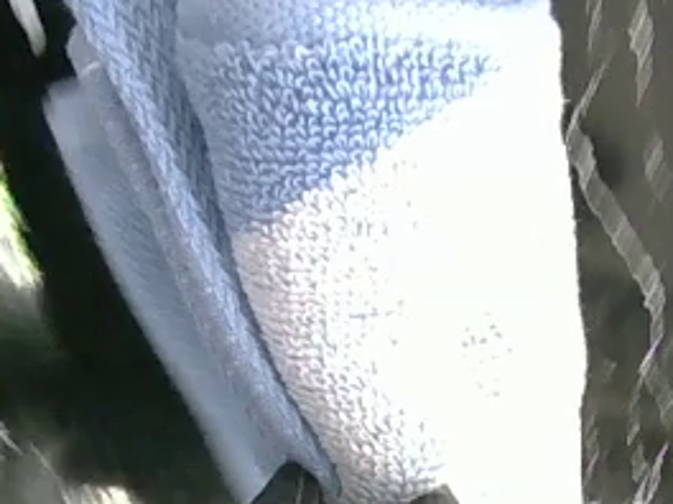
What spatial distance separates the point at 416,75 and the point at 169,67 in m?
0.034

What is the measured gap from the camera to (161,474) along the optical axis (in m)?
0.197

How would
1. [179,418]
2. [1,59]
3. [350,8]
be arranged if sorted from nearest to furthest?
1. [350,8]
2. [1,59]
3. [179,418]

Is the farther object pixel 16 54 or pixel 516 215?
pixel 16 54

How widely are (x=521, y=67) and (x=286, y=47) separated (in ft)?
0.088

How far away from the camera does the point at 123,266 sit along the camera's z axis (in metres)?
0.153

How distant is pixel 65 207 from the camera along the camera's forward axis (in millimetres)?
183

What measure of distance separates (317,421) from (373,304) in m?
0.018

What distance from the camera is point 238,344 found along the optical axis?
0.425 ft

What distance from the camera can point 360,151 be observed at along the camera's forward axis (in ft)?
0.376

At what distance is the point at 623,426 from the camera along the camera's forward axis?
258 millimetres

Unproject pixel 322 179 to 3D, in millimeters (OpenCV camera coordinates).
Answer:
(-1, -8, 116)

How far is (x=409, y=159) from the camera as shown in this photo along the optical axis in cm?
11.5

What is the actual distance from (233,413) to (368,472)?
0.026 meters

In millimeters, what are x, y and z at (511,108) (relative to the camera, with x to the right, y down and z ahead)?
(20, -16, 117)

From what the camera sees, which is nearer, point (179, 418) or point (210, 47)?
point (210, 47)

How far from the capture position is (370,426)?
0.410 feet

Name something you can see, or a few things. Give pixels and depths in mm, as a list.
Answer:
- rolled light blue towel (378, 202): 116 mm
